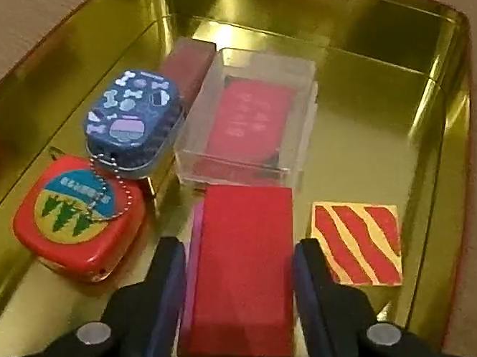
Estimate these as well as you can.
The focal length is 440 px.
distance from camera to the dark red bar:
21.0 centimeters.
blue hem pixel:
Can't see any blue hem.
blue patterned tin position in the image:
column 134, row 121
